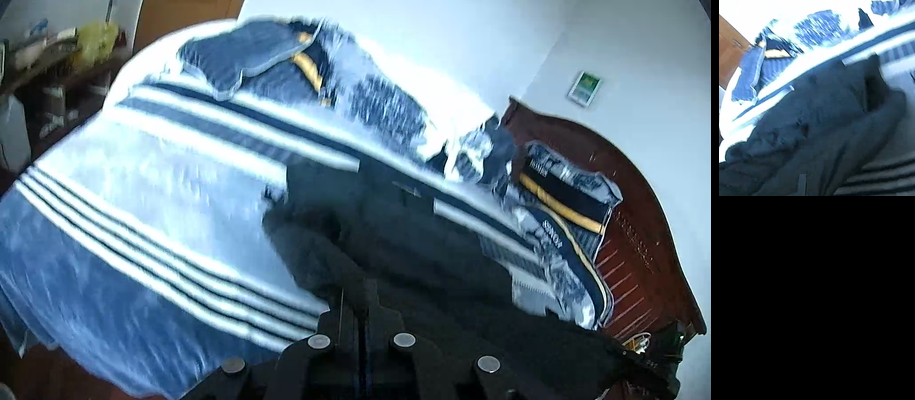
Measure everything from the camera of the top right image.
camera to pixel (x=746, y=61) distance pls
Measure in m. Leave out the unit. 1.257
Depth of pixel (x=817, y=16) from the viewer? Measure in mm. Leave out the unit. 985
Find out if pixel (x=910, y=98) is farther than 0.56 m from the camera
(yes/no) no
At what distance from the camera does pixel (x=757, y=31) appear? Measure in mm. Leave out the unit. 2190
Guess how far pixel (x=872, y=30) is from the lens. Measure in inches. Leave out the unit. 31.2
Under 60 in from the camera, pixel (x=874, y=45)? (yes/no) yes
